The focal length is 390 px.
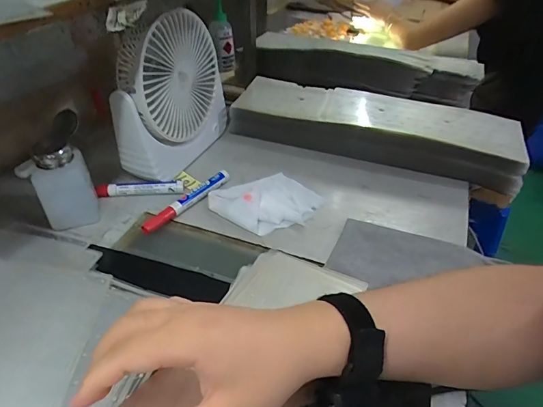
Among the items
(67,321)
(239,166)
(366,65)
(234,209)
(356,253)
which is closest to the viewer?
(67,321)

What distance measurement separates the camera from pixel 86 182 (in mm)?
475

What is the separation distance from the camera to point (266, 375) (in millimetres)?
227

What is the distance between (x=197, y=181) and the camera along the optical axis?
553mm

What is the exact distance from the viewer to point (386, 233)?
0.46m

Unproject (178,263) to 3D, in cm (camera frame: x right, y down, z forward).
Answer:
(-10.3, 6.7, 42.6)

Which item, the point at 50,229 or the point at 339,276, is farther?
the point at 50,229

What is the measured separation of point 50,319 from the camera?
0.35m

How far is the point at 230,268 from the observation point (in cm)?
42.1

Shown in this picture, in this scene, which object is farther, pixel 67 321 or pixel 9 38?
pixel 67 321

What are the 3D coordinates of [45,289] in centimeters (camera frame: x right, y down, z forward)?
(-21.8, 8.3, 37.2)

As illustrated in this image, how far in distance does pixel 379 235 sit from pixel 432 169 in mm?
166

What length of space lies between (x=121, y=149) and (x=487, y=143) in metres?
0.49

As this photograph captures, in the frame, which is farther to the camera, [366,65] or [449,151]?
[366,65]

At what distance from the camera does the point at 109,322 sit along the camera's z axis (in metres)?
0.36

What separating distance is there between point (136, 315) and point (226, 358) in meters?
0.07

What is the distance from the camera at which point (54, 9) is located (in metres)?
0.29

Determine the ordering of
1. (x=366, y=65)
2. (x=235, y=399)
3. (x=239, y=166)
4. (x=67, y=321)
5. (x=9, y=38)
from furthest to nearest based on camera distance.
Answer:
1. (x=366, y=65)
2. (x=239, y=166)
3. (x=67, y=321)
4. (x=9, y=38)
5. (x=235, y=399)

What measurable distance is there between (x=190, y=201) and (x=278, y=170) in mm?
155

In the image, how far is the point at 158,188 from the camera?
0.52m

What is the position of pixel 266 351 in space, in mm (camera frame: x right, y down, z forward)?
(-3, 89, 232)

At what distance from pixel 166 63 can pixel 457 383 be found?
1.495 ft

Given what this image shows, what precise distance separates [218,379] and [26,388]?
0.19 meters
